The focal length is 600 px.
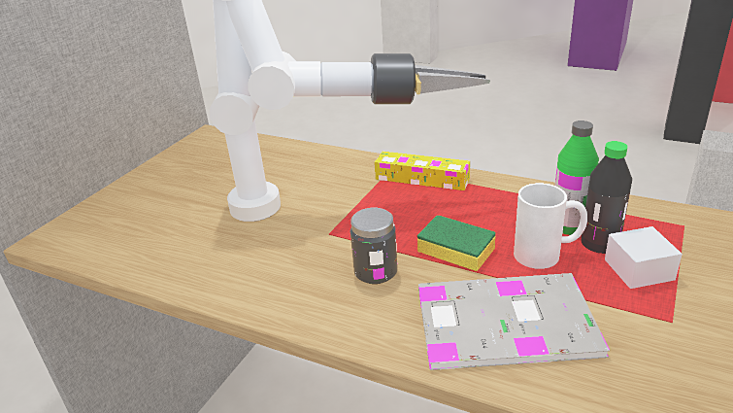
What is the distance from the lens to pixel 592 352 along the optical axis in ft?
2.37

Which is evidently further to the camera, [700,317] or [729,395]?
[700,317]

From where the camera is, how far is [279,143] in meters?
1.30

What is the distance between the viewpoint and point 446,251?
0.90 m

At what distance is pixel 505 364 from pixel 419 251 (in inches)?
9.89

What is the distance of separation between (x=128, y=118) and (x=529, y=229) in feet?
2.69

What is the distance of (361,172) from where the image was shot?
1168 mm

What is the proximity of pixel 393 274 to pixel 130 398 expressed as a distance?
81.6cm

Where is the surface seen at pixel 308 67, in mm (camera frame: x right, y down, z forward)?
(-88, -209, 898)

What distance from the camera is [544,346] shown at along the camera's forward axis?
73.5cm

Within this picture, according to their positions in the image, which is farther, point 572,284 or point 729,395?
point 572,284

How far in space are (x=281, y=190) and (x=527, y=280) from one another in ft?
1.65

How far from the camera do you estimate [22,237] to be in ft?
3.44

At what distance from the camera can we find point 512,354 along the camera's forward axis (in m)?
0.73

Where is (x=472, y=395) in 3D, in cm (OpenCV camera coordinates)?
(12.4, 22.1, 69.7)

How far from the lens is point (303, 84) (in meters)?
0.90

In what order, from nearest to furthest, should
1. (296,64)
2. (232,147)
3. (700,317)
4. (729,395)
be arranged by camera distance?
(729,395)
(700,317)
(296,64)
(232,147)

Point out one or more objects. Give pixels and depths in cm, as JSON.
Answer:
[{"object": "jar", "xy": [374, 245], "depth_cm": 83.5}, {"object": "sponge", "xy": [456, 242], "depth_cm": 89.6}, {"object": "mug", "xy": [543, 224], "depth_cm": 83.8}, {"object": "bottle", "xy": [576, 170], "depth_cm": 88.4}]
